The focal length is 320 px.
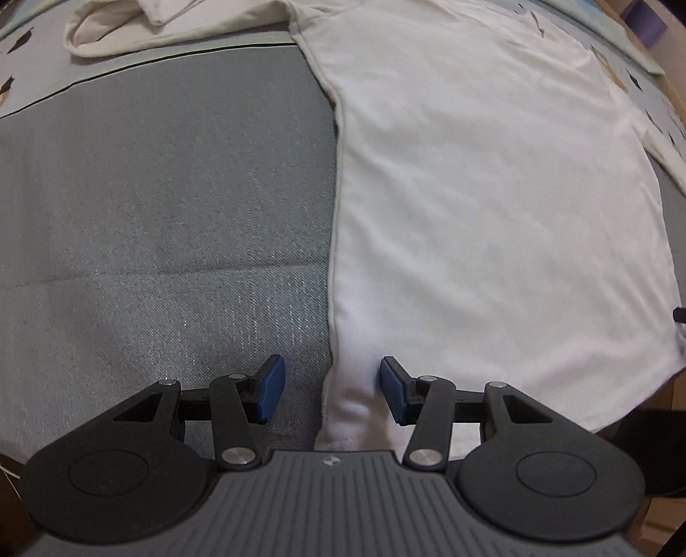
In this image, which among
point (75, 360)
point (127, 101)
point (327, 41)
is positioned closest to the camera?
point (75, 360)

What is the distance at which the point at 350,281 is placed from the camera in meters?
0.176

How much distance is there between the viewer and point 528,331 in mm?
184

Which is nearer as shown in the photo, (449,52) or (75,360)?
(75,360)

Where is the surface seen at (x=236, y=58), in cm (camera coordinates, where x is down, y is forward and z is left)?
(-18.8, 20.3, 8.1)

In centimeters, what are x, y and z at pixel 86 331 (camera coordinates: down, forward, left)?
(2.7, 15.0, 15.1)

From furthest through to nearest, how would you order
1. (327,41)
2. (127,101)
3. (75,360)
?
(327,41)
(127,101)
(75,360)

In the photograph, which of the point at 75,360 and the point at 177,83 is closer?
the point at 75,360

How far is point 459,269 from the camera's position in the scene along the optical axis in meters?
0.186

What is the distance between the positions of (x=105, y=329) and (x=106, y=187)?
0.097 m

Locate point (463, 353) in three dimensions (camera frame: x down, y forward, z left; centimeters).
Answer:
(3.9, 17.6, -7.7)

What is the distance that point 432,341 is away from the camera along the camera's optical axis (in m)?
0.175

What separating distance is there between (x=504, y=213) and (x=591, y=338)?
126 millimetres

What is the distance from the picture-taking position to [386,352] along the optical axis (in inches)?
6.67

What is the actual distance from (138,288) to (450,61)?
0.312 metres

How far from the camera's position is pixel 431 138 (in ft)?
0.670

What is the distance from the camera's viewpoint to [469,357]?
176 mm

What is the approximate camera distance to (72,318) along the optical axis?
0.149m

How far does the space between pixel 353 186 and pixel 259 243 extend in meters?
0.067

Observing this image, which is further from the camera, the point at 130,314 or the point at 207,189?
the point at 207,189

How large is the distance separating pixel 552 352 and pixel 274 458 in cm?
20.8

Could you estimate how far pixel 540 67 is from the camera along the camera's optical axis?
0.254 meters

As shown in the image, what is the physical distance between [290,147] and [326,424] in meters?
0.169
